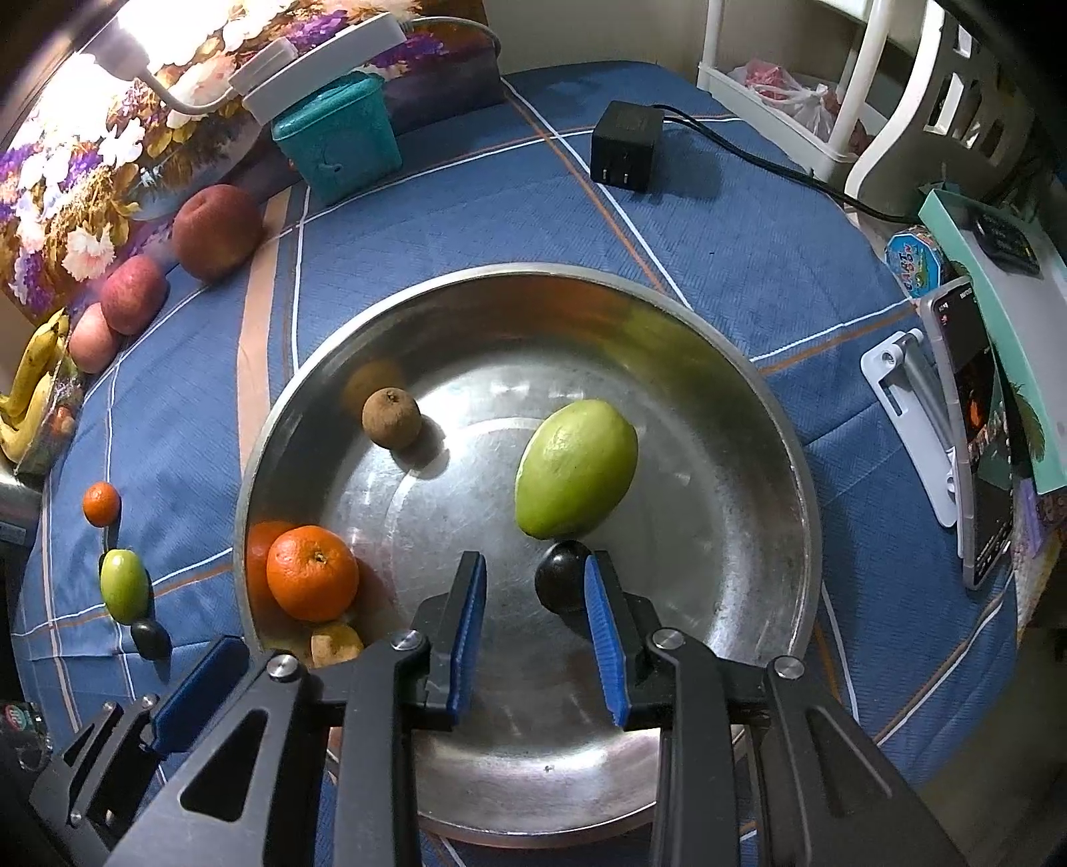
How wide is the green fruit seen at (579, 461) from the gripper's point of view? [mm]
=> It measures about 37 millimetres.
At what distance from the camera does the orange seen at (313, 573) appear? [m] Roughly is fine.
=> 0.13 metres.
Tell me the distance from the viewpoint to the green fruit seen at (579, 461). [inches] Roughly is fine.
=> I'd say 5 inches.
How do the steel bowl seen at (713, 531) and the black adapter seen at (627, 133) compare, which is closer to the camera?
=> I'd say the steel bowl.
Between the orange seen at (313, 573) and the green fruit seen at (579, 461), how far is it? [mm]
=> About 107 millimetres apart.
